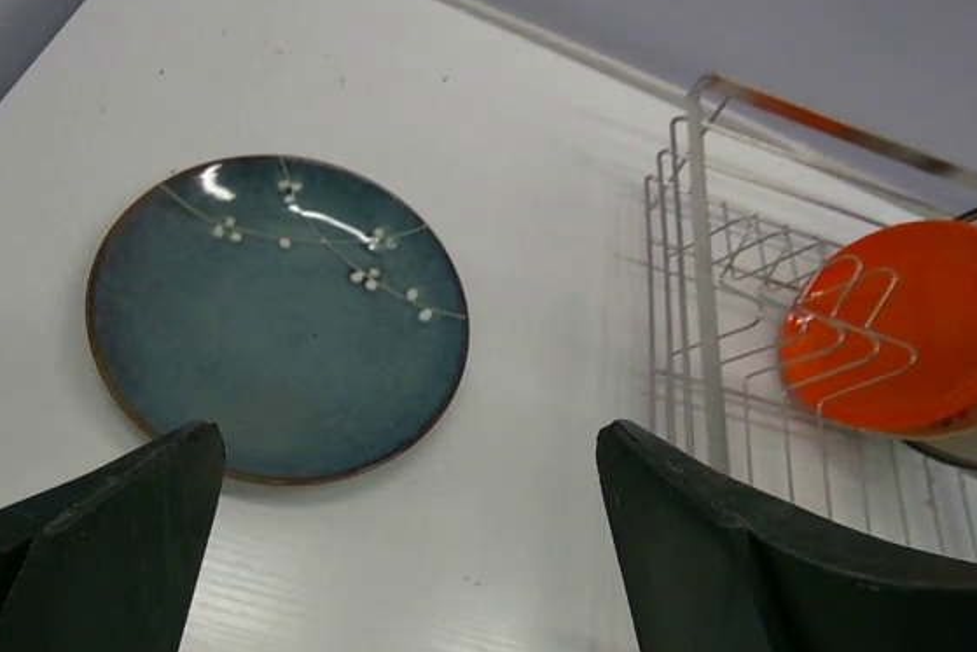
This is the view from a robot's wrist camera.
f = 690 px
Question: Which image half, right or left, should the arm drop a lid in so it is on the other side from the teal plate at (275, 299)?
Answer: right

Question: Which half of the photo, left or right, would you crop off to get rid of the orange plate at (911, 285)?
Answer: right

